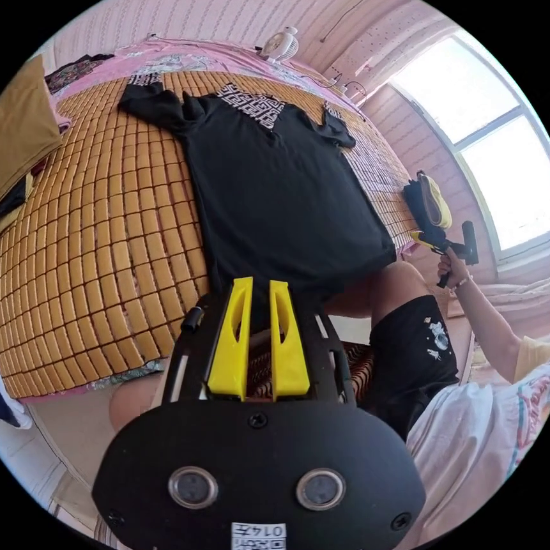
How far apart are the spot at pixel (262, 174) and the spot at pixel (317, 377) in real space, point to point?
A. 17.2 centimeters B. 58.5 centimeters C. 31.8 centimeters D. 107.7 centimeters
C.
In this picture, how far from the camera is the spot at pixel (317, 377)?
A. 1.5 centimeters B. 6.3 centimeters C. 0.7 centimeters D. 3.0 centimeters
B.
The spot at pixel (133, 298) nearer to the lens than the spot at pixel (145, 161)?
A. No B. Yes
B.
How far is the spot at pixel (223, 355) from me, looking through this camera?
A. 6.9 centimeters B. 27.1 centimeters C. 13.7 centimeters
A.
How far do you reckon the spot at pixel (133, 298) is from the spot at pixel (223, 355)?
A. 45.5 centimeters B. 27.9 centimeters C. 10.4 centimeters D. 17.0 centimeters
D.
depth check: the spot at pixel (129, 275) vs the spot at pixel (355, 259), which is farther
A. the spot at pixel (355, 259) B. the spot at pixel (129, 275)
A.
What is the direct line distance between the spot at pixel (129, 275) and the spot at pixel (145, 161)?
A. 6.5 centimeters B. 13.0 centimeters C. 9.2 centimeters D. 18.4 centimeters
D.
